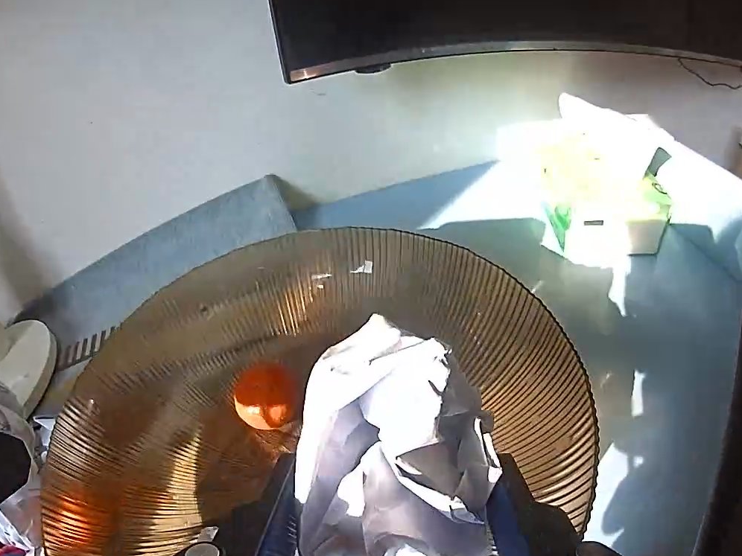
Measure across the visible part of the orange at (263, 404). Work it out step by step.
Physical span ≈ 4.2 cm
Edge pixels: (263, 361), (263, 432)
Span in pixels = 432 - 361 = 71 px
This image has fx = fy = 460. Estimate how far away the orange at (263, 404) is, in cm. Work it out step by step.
Distance = focal length × physical span / span in pixels = 460 × 4.2 / 71 = 27.2 cm
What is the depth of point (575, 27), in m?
0.296
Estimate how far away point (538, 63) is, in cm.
42.1
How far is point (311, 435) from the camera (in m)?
0.103
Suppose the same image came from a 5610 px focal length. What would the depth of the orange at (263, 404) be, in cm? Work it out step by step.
Distance = focal length × physical span / span in pixels = 5610 × 4.2 / 71 = 331.9 cm
